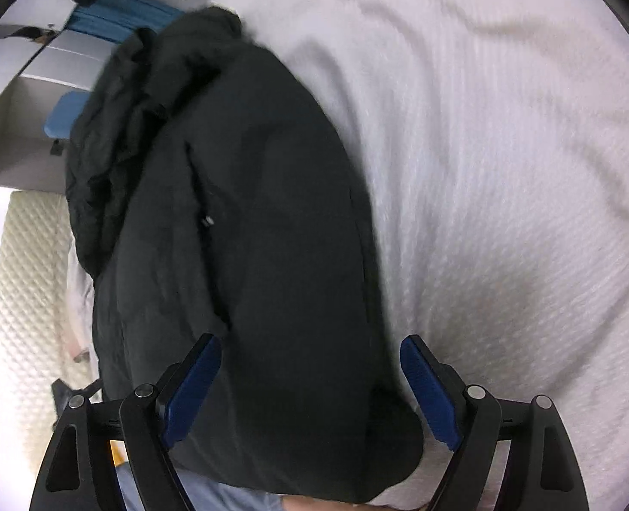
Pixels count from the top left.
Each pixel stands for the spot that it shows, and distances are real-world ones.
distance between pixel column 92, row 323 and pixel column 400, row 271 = 59.4cm
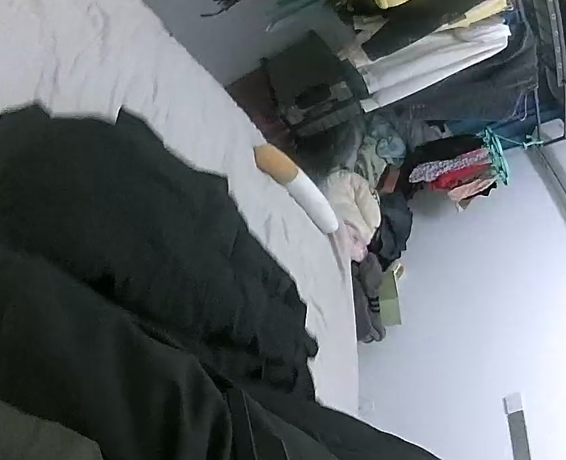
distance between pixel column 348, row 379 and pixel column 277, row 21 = 160.4cm
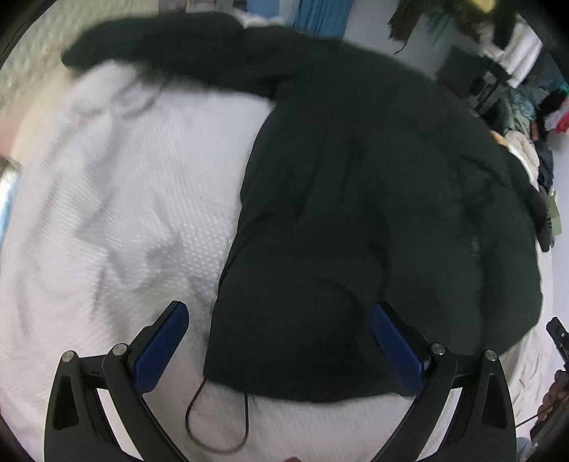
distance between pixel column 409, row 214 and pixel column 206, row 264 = 19.4cm
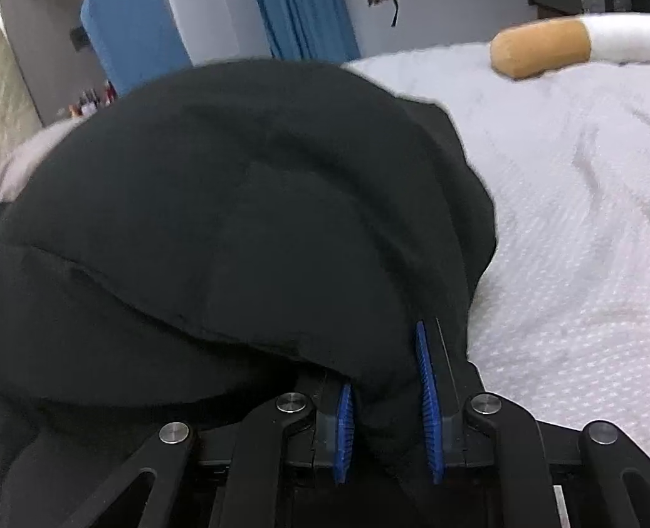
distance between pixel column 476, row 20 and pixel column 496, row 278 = 203.7cm
